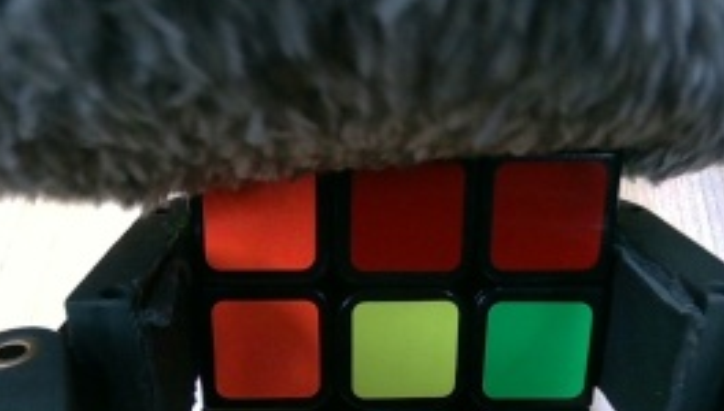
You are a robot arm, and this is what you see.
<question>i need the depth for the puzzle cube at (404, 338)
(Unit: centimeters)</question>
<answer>Looking through the camera, the puzzle cube at (404, 338) is about 8.7 centimeters away.</answer>
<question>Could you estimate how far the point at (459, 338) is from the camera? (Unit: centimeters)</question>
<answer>The distance from the camera to the point at (459, 338) is 8.7 centimeters.</answer>
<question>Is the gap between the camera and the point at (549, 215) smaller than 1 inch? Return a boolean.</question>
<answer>false</answer>
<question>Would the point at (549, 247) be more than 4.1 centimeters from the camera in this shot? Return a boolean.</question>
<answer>true</answer>
